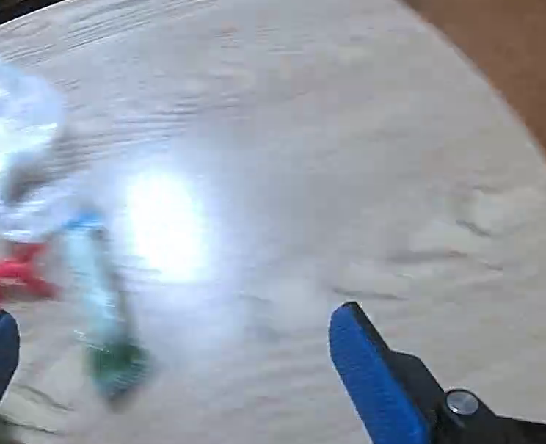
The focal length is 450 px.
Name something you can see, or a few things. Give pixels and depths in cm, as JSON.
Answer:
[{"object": "pale wooden table", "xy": [321, 156], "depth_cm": 26.8}]

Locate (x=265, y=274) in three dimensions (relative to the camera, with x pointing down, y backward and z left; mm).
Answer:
(26, -229, 4)

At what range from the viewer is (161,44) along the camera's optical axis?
0.338m

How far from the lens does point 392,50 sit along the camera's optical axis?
32.1cm

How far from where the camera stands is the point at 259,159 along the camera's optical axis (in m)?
0.269

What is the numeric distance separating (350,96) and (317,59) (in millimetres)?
45

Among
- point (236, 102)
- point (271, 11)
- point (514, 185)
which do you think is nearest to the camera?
point (514, 185)

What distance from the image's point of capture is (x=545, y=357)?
19.7 cm

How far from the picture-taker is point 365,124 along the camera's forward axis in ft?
0.922

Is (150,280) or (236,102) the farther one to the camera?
(236,102)

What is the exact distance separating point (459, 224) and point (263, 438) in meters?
0.152

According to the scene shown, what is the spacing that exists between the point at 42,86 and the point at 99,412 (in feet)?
0.725

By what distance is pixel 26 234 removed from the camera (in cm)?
23.0

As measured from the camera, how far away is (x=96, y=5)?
0.384m

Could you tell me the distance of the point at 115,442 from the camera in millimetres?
183

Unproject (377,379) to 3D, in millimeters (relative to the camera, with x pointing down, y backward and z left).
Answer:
(34, -92, -24)

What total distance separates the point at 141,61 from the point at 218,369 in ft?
0.799

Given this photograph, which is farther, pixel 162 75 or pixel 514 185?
pixel 162 75
